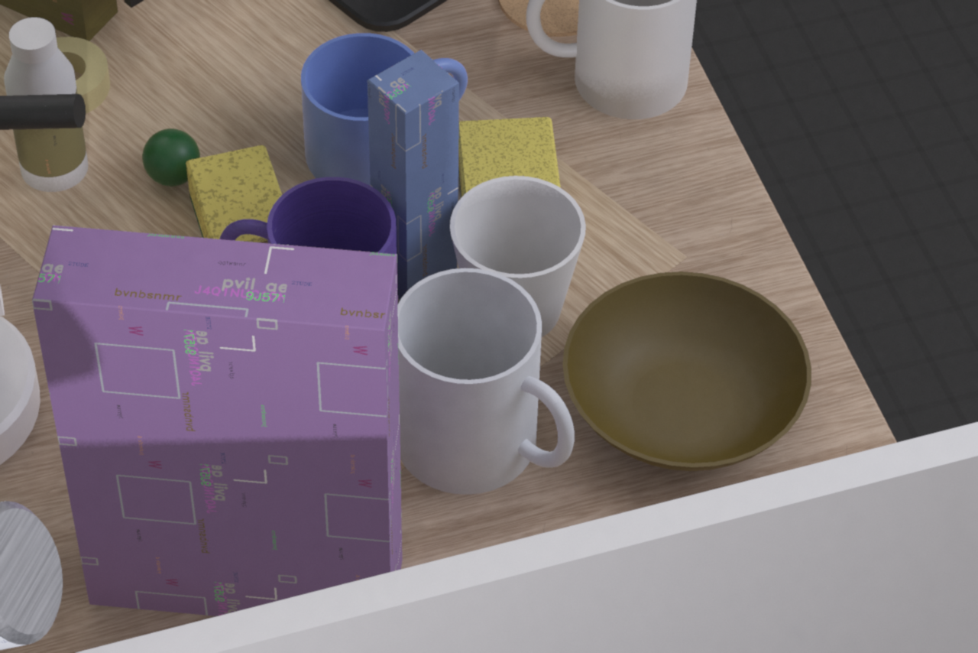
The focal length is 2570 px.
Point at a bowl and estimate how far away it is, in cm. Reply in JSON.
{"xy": [687, 370], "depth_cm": 168.1}
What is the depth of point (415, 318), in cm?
159.9
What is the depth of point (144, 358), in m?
1.369
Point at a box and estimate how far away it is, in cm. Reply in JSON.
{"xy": [222, 415], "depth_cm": 140.1}
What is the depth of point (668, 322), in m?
1.692
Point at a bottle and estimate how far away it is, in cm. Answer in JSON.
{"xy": [44, 76], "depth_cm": 169.9}
